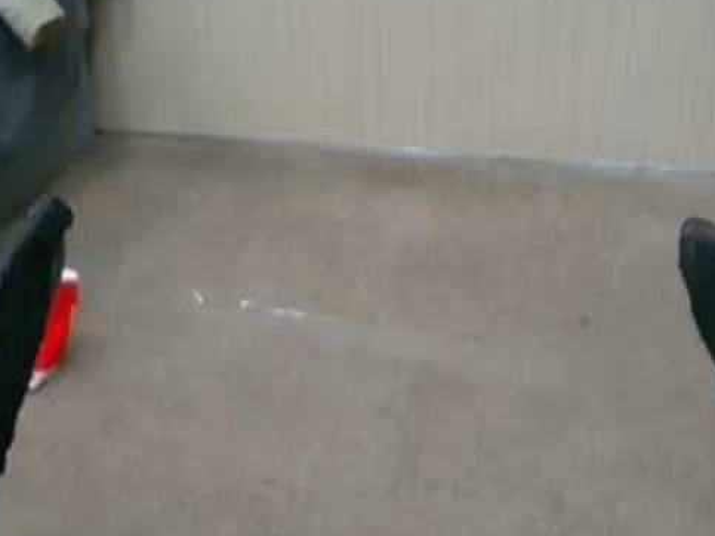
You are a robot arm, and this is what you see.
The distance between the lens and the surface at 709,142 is 117.5 centimetres.
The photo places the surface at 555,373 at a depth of 83.7 centimetres.
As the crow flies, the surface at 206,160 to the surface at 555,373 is 71.5 centimetres.
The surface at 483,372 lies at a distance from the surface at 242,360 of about 28.5 centimetres.
